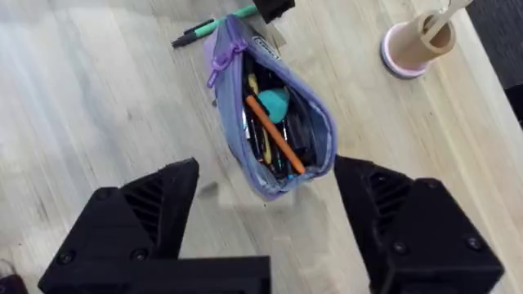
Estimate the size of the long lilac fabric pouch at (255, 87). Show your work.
Physical size ≈ 19.9 cm
Edge pixels: (220, 24), (307, 180)
Apparent size = √((307 - 220)² + (180 - 24)²) = 179 px
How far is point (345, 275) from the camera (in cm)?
39.2
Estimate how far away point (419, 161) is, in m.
0.429
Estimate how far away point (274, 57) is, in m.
0.311
